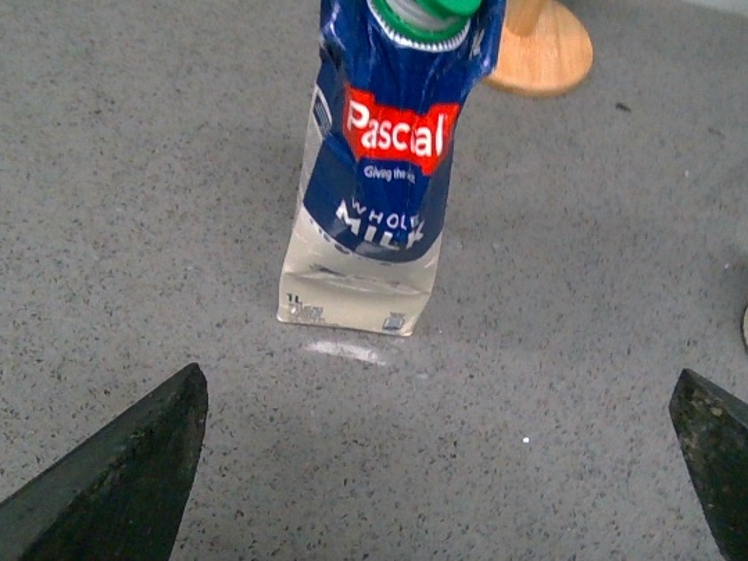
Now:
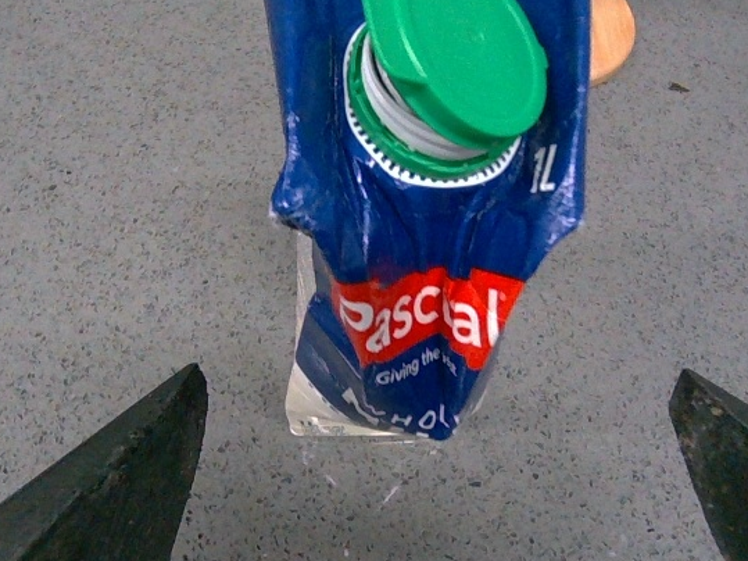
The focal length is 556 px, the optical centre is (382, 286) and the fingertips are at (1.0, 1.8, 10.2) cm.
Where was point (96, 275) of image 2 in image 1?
[128, 183]
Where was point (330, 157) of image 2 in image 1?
[356, 18]
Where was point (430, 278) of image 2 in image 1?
[404, 116]
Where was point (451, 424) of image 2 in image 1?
[408, 226]
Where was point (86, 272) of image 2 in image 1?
[120, 180]
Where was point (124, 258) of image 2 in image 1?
[152, 173]
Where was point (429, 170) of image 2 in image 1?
[411, 34]
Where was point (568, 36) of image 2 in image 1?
out of view
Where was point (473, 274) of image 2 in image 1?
[430, 109]
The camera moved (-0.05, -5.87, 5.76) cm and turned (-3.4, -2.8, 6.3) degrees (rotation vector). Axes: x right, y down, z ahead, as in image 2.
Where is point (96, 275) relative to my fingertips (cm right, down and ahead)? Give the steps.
Match in image 1: (128, 183)
Lens distortion: small
With the camera's turn undone = (128, 183) rotated by (3.4, 2.8, -6.3) degrees = (146, 178)
Disparity in y = 178 − 275 = -97 px
Pixels from centre = 178 − 286 = -108 px
Depth = (focal length × move down − pixels from centre × move ahead) / disparity = (556 × (-5.87) − (-108) × 5.76) / (-97) = (-3263.72 − (-622.08)) / (-97) = -2641.64 / (-97) = 27.2 cm
Right of the camera = (x − centre x) × depth / focal length = (96 − 382) × 27.2 / 556 = -14.0 cm
Down from the camera = (y − centre y) × depth / focal length = (275 − 286) × 27.2 / 556 = -0.5 cm
From the fingertips = (right, down, depth) − fingertips = (-14.0, -0.5, 27.2) − (1.0, 1.8, 10.2) = (-15.0, -2.3, 17.0) cm
Is that point where the fingertips would close? no
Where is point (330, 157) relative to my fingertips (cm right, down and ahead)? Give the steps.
Match in image 1: (356, 18)
Lens distortion: small
With the camera's turn undone = (356, 18) rotated by (3.4, 2.8, -6.3) degrees = (351, -20)
Disparity in y = -20 − 157 = -177 px
Pixels from centre = -20 − 286 = -306 px
Depth = (focal length × move down − pixels from centre × move ahead) / disparity = (556 × (-5.87) − (-306) × 5.76) / (-177) = (-3263.72 − (-1762.56)) / (-177) = -1501.16 / (-177) = 8.5 cm
Right of the camera = (x − centre x) × depth / focal length = (330 − 382) × 8.5 / 556 = -0.8 cm
Down from the camera = (y − centre y) × depth / focal length = (157 − 286) × 8.5 / 556 = -2.0 cm
From the fingertips = (right, down, depth) − fingertips = (-0.8, -2.0, 8.5) − (1.0, 1.8, 10.2) = (-1.8, -3.8, -1.7) cm
Is that point where the fingertips would close? no
